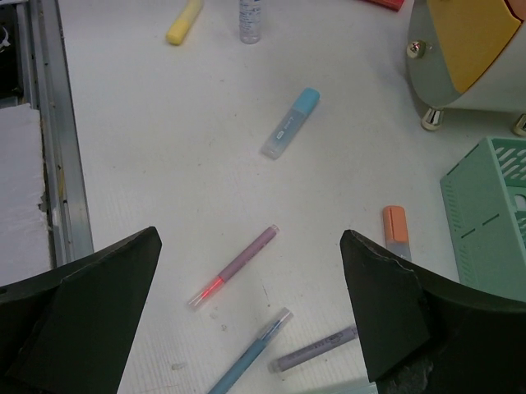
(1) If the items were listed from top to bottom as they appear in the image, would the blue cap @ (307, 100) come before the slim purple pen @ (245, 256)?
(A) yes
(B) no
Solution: A
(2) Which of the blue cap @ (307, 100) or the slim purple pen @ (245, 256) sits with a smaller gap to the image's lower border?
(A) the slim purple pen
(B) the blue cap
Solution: A
